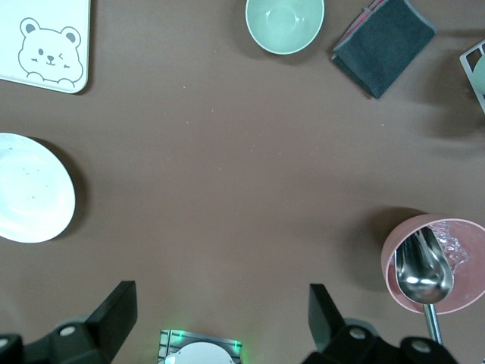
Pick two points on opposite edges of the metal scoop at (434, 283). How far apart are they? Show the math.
True size ≈ 8.8 cm
Edge pixels: (408, 296), (452, 276)
Apparent size = √((452 - 408)² + (296 - 276)²) = 48 px
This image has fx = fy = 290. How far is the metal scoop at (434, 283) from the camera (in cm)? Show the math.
Distance = focal length · true size / apparent size = 290 · 8.8 / 48 = 53.2 cm
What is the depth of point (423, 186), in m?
0.577
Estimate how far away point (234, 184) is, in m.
0.587
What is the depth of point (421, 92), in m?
0.527
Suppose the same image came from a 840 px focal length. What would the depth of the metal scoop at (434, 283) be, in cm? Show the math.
Distance = focal length · true size / apparent size = 840 · 8.8 / 48 = 154.0 cm
